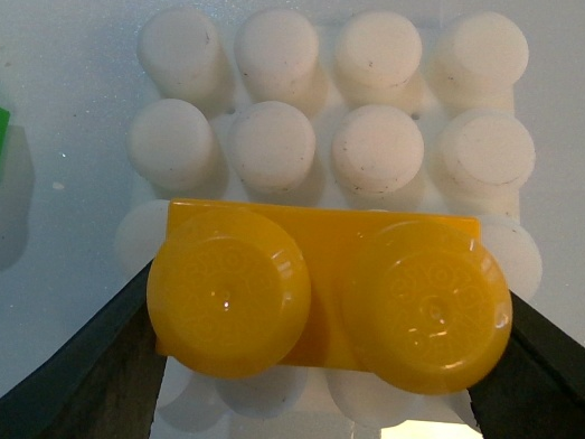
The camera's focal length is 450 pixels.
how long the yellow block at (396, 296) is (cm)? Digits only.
5.7
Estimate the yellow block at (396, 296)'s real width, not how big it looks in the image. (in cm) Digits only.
2.8
